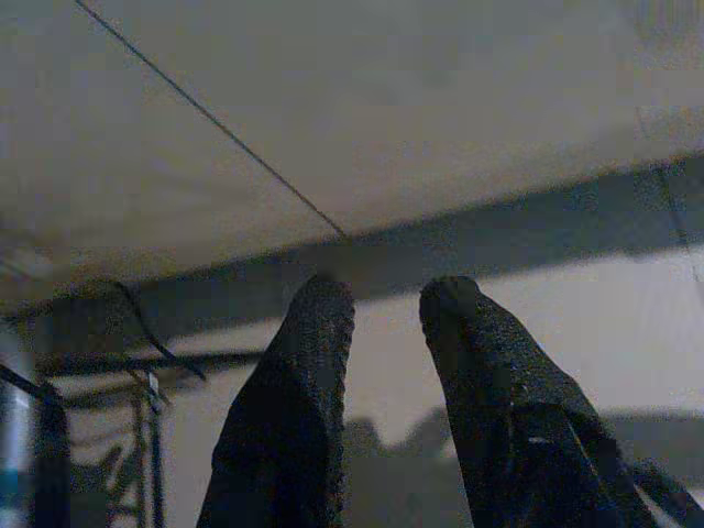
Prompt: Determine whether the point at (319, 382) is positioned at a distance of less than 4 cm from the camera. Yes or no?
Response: no

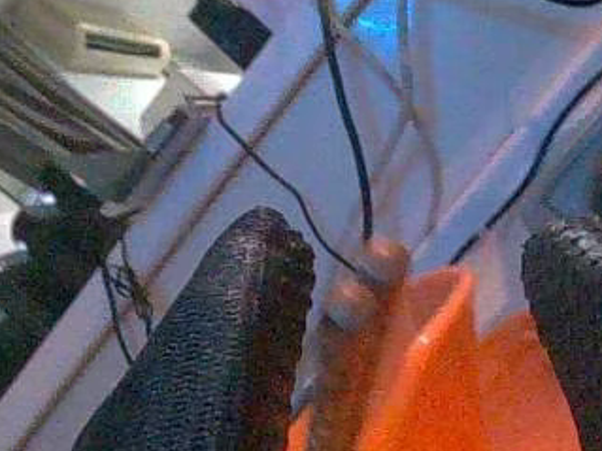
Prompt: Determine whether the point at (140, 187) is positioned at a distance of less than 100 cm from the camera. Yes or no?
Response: yes

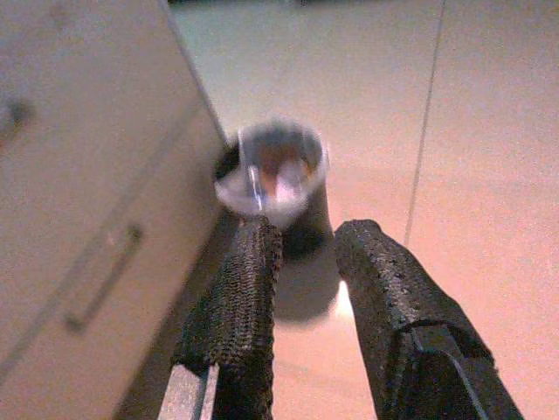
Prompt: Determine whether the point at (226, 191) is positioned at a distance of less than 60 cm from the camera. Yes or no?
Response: no

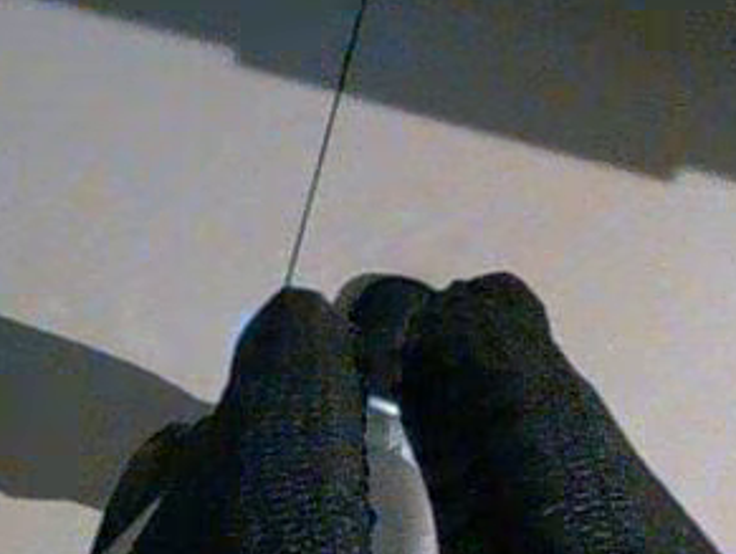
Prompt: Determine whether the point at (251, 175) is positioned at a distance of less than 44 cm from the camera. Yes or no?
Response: no

